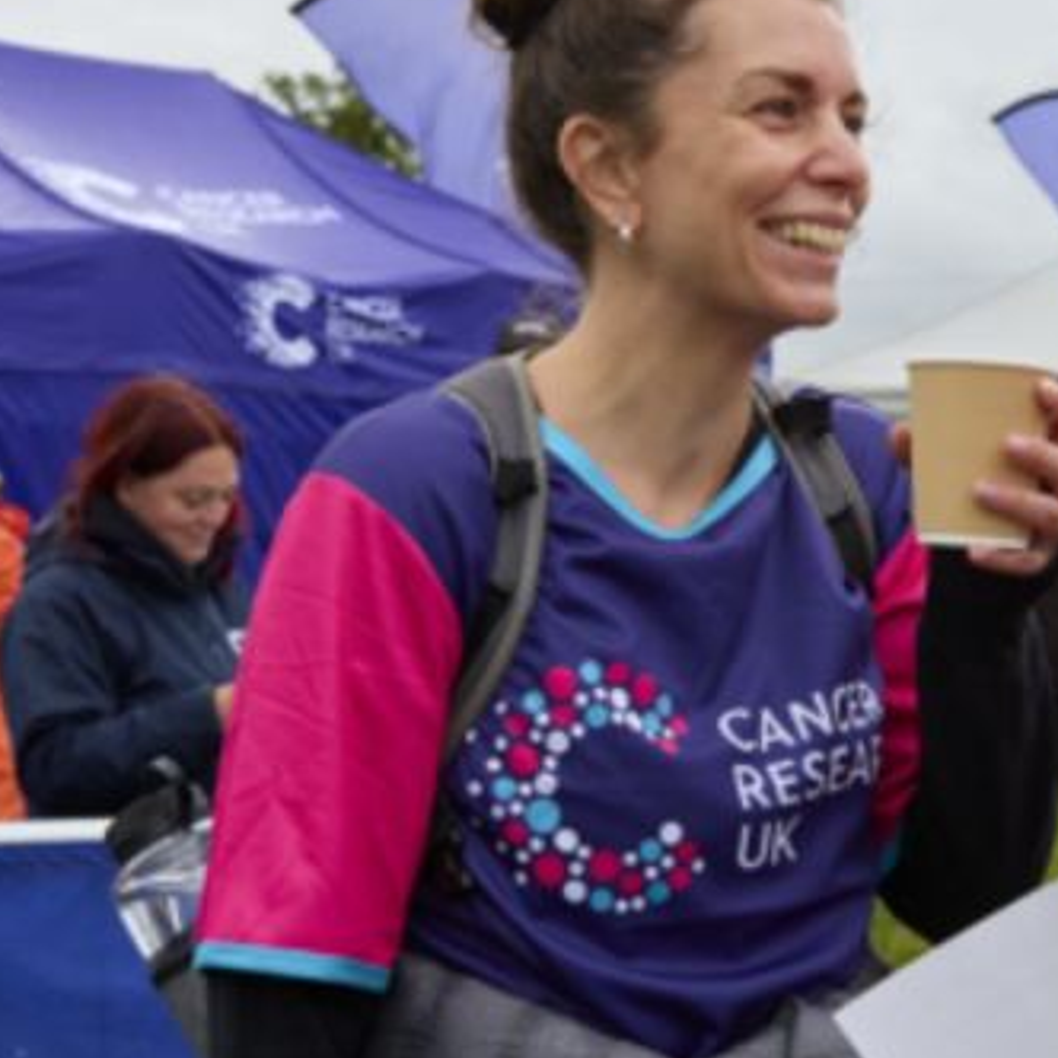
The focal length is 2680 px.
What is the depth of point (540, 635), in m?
1.356
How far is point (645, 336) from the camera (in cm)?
146.7
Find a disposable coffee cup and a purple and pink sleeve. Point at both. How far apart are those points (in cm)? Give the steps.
Disposable coffee cup: pixel (970, 447), depth ≈ 140.1 cm
Purple and pink sleeve: pixel (333, 747), depth ≈ 129.8 cm
Gap across the image ≈ 34.5 cm
Depth gap = 140.1 - 129.8 = 10.3 cm
Distance = sqrt(gap across the image^2 + depth gap^2) = sqrt(34.5^2 + 10.3^2) = 36.0 cm
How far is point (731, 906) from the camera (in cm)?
137.8
